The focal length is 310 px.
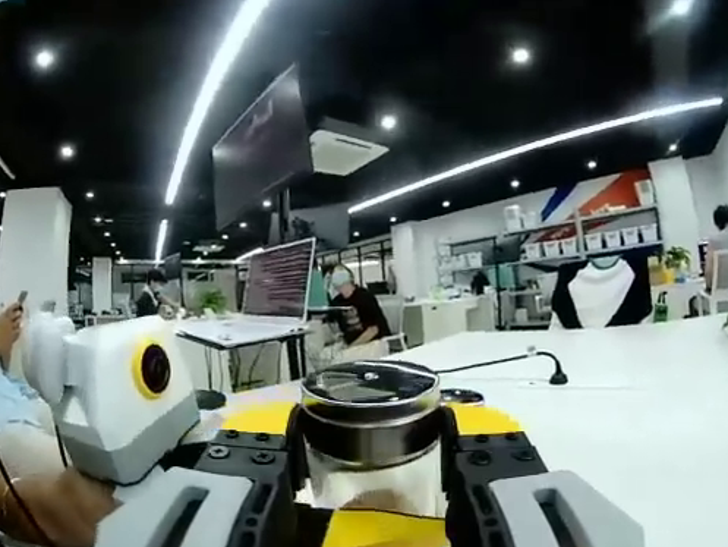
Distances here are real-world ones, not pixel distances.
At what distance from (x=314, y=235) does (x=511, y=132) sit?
314.6 centimetres

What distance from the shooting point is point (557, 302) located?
1.12m

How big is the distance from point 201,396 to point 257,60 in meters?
2.62

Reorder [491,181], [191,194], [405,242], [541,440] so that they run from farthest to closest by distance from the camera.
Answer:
[405,242], [491,181], [191,194], [541,440]

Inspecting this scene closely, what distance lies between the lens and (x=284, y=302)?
86.5 centimetres

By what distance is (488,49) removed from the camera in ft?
6.65

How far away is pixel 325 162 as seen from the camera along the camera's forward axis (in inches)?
139.06

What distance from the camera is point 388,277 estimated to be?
5949mm

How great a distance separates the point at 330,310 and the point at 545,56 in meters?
2.98

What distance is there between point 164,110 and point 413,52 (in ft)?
8.23

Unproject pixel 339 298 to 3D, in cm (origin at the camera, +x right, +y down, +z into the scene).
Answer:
(-19.8, 19.8, 245.3)

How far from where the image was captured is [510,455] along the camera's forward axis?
0.214 ft

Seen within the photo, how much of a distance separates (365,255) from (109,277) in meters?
5.47

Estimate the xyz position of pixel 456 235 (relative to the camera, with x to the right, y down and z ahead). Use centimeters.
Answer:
(178.3, -73.5, 577.2)

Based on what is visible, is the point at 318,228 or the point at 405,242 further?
the point at 405,242

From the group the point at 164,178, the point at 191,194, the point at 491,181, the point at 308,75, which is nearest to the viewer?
the point at 308,75

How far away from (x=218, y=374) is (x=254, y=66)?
247.3 centimetres

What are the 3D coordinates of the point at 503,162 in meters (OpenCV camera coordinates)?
(2.281, -1.827, 4.482)

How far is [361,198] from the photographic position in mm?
5409

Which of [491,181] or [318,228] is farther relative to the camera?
[491,181]

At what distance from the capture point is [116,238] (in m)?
4.85

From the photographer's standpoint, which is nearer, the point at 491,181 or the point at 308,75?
the point at 308,75

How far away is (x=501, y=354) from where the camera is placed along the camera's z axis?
76.9cm
